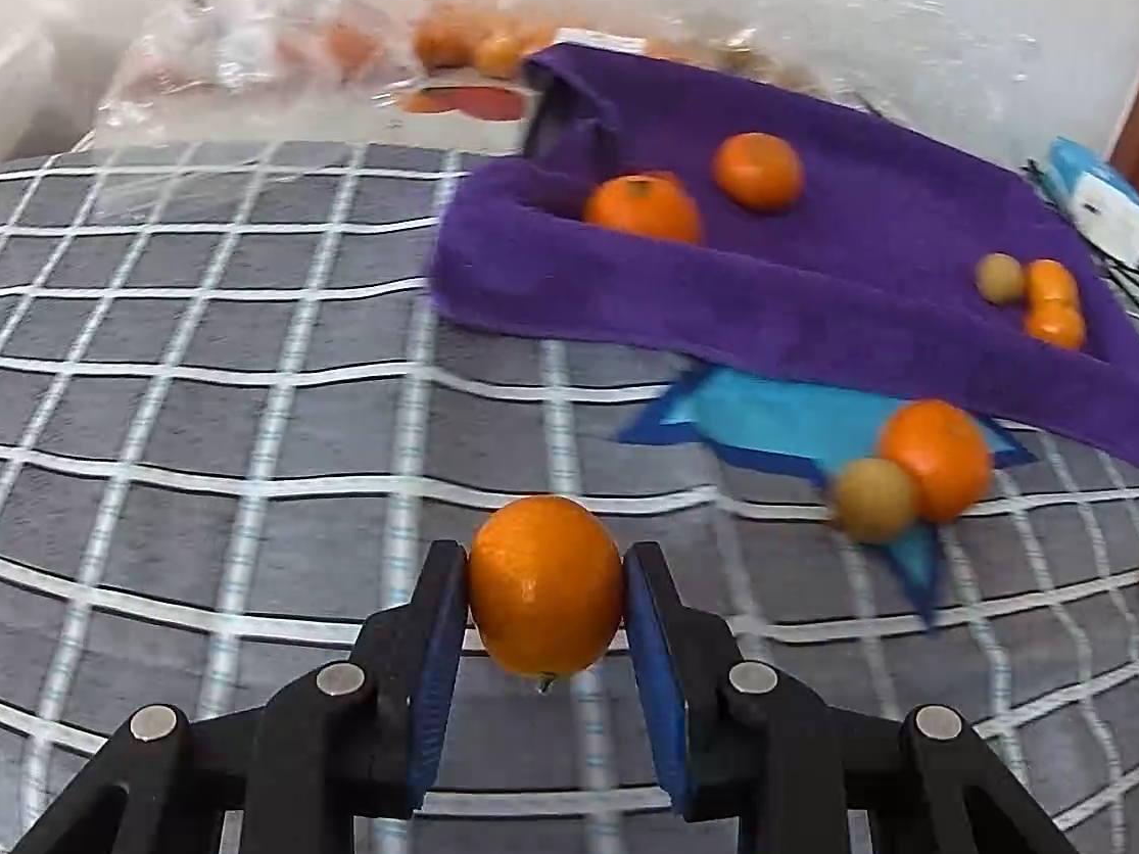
Set the gripper width for the orange located at (544, 568): how wide is it? Spell it out. Answer: Three centimetres.
Tell me which of the purple cloth located at (851, 287) and the orange located at (544, 568) is more distant from the lens. Answer: The purple cloth.
